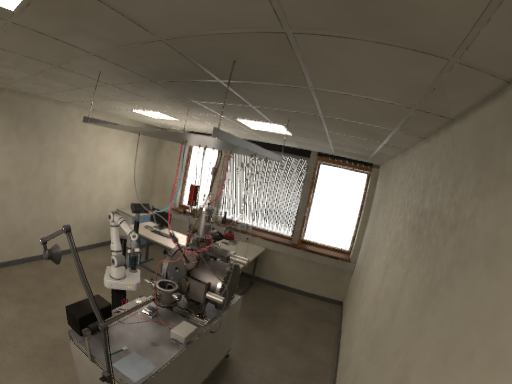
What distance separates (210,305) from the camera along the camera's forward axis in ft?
7.585

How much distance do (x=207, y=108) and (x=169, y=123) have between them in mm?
2300

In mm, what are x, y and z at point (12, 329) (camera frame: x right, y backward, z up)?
(-2729, -1603, -1541)

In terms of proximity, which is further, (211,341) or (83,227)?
(83,227)

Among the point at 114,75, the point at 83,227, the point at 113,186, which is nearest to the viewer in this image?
the point at 114,75

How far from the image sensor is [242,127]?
3.465 m

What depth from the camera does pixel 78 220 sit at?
3947 millimetres

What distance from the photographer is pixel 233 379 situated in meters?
2.195

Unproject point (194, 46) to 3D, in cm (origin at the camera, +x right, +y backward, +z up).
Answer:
(-28.9, -104.0, 68.4)

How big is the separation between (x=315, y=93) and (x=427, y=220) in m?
1.042

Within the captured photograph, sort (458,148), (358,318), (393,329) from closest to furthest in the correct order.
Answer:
(458,148)
(393,329)
(358,318)

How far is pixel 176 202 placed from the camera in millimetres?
5545

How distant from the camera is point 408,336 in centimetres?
103.8

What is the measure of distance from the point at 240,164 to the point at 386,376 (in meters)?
4.400

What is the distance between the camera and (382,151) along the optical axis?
273.8 cm

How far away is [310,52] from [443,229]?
1.065 m

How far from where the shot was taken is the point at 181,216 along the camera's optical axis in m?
5.409

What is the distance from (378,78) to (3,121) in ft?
14.180

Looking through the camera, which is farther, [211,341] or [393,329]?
[211,341]

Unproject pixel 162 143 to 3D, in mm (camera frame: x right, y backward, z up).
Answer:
(-2193, -5628, 1137)

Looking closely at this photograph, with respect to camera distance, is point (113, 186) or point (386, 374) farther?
point (113, 186)

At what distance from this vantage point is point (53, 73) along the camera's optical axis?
156.6 centimetres

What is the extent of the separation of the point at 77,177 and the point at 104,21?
3.952m
